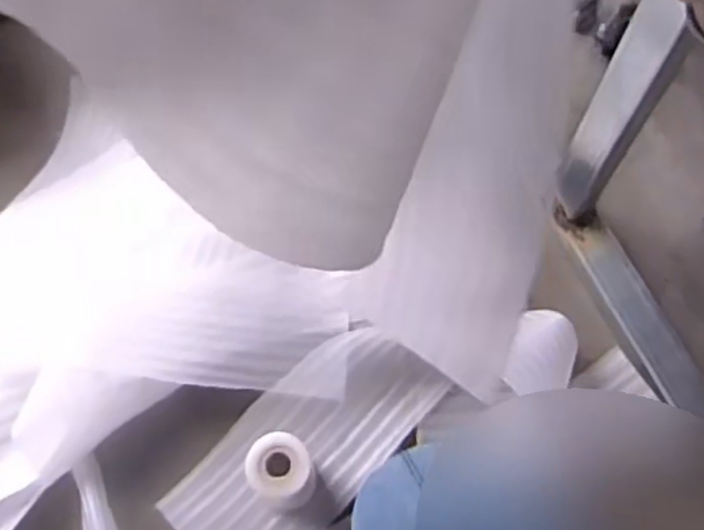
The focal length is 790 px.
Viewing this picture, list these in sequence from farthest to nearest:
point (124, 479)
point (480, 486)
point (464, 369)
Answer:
point (124, 479) > point (464, 369) > point (480, 486)

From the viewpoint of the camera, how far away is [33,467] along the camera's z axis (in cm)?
76.8

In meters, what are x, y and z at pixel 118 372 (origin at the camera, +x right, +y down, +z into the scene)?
(-0.238, 0.109, 0.812)

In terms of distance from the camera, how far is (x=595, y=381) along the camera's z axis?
863mm

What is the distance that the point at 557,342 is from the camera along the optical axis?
81.5 centimetres

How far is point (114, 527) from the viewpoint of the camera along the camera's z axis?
0.791m

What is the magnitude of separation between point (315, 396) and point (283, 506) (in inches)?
4.57

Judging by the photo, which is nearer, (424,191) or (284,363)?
(424,191)

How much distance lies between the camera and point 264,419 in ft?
2.761

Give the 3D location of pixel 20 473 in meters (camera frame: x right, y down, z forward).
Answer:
(-0.320, 0.202, 0.773)

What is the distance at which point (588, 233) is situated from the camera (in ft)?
2.994

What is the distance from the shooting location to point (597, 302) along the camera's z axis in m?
0.885

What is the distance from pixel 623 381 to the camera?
0.846 meters

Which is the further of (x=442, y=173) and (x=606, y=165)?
(x=606, y=165)

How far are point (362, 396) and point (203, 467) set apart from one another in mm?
183

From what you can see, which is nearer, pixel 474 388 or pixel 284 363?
pixel 474 388

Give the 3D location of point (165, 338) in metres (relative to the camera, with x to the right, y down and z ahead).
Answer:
(-0.195, 0.077, 0.835)

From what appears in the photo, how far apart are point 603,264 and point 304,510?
16.87 inches

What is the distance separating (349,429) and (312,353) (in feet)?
0.303

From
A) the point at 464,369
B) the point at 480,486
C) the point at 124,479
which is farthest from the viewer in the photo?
the point at 124,479

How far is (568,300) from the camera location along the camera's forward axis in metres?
0.904

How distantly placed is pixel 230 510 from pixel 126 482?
0.111m

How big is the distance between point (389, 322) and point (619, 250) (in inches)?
17.45
